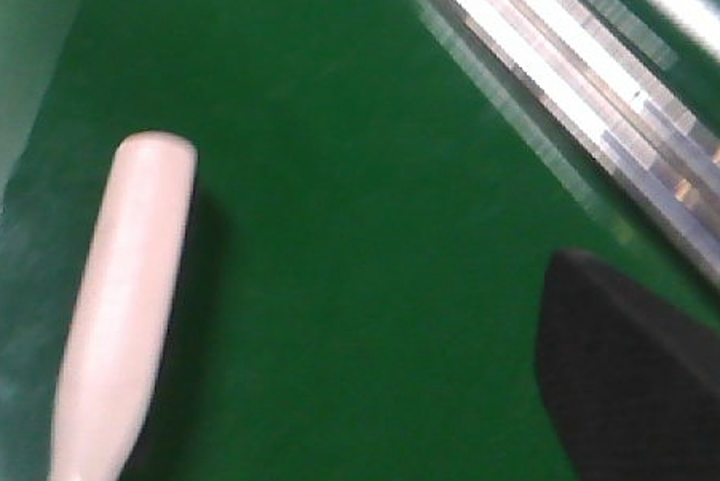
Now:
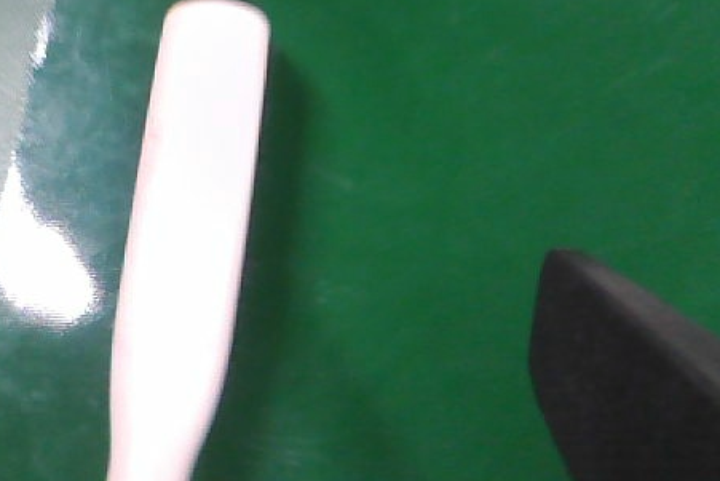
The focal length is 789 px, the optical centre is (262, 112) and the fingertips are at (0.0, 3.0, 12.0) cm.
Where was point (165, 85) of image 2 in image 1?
[116, 192]
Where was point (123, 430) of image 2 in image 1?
[62, 448]
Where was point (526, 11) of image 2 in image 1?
[393, 168]
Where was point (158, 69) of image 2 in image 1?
[110, 186]
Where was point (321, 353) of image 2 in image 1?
[228, 430]
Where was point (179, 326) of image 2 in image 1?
[113, 367]
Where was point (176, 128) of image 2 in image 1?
[120, 222]
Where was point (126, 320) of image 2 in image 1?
[72, 363]
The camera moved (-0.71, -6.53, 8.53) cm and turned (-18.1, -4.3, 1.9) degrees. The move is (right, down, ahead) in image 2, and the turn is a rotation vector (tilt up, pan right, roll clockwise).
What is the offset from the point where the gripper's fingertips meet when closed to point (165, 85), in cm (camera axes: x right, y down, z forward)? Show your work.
Match in image 1: (116, 192)
Lens distortion: small
Without the rotation = (116, 192) rotated by (18.1, 4.3, -1.9) degrees = (174, -56)
Disparity in y = -56 - 85 = -141 px
Pixels from centre = -56 - 112 = -168 px
Depth = (focal length · move down - pixels from centre · move ahead) / disparity = (789 · (-6.53) - (-168) · 8.53) / (-141) = (-5152.17 - (-1433.04)) / (-141) = -3719.13 / (-141) = 26.4 cm
Right of the camera = (x - centre x) · depth / focal length = (165 - 262) · 26.4 / 789 = -3.2 cm
Down from the camera = (y - centre y) · depth / focal length = (85 - 112) · 26.4 / 789 = -0.9 cm
From the fingertips = (right, down, depth) - fingertips = (-3.2, -0.9, 26.4) - (0.0, 3.0, 12.0) = (-3.2, -3.9, 14.4) cm
Between the fingers? no
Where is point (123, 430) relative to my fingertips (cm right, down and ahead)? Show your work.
Match in image 1: (62, 448)
Lens distortion: small
Without the rotation = (62, 448) rotated by (18.1, 4.3, -1.9) degrees = (143, 183)
Disparity in y = 183 - 430 = -247 px
Pixels from centre = 183 - 112 = 71 px
Depth = (focal length · move down - pixels from centre · move ahead) / disparity = (789 · (-6.53) - 71 · 8.53) / (-247) = (-5152.17 - 605.63) / (-247) = -5757.8 / (-247) = 23.3 cm
Right of the camera = (x - centre x) · depth / focal length = (123 - 262) · 23.3 / 789 = -4.1 cm
Down from the camera = (y - centre y) · depth / focal length = (430 - 112) · 23.3 / 789 = 9.4 cm
From the fingertips = (right, down, depth) - fingertips = (-4.1, 9.4, 23.3) - (0.0, 3.0, 12.0) = (-4.1, 6.4, 11.3) cm
Between the fingers? no
